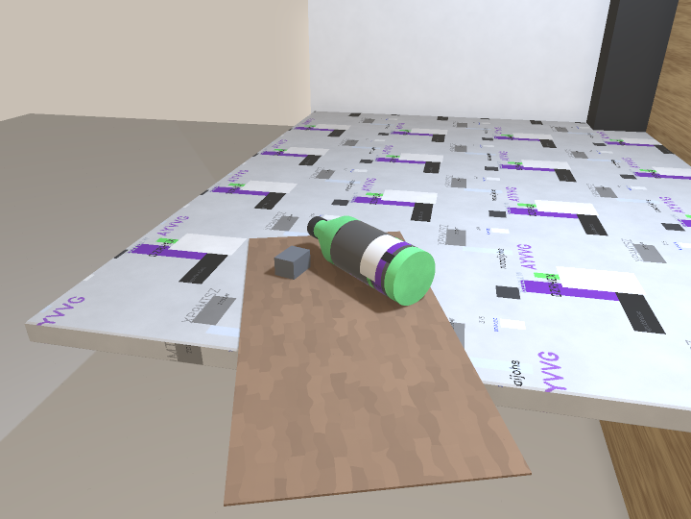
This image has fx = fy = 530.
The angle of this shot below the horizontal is 26°.
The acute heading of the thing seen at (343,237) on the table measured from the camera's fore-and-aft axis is 38°.
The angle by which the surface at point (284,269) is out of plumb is 0°.
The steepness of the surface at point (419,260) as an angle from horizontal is 90°.
